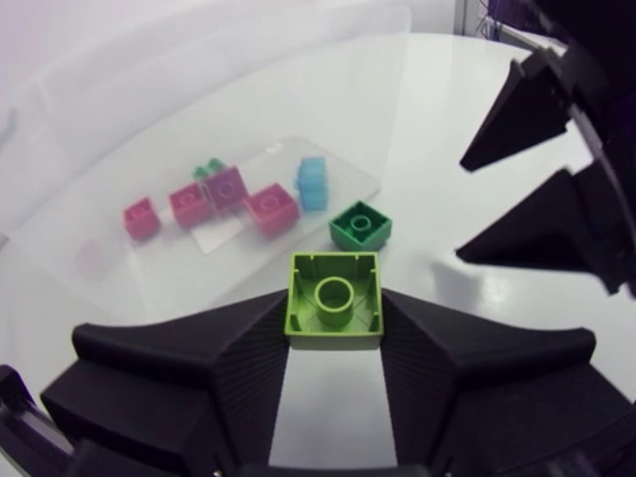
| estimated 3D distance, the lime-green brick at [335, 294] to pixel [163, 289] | 11.1 centimeters. |
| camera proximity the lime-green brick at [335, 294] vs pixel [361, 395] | The lime-green brick at [335, 294]. |
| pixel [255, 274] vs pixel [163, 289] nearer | Pixel [163, 289]. |
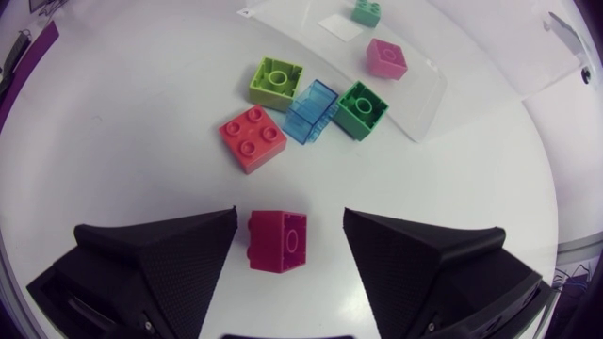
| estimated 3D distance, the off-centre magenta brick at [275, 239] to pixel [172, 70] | 16.5 centimeters. |
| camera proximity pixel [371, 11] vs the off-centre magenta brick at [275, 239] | The off-centre magenta brick at [275, 239]. |
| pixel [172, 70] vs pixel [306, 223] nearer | Pixel [306, 223]. |
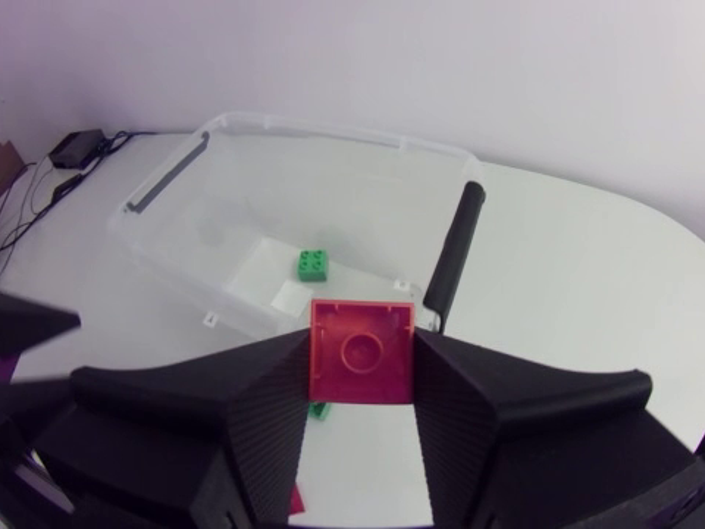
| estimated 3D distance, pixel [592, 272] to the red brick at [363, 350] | 40.8 centimeters. |
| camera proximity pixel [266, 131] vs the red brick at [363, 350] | The red brick at [363, 350]. |
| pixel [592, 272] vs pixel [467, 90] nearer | Pixel [592, 272]. |
